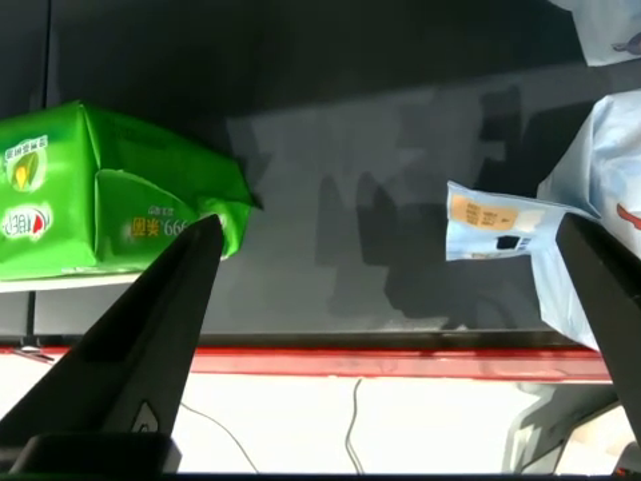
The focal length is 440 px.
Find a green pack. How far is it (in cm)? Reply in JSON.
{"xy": [71, 186], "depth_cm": 16.3}
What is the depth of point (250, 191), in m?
0.254
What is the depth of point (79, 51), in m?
0.305
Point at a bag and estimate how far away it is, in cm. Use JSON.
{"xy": [629, 28], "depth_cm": 17.8}
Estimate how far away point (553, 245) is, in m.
0.147
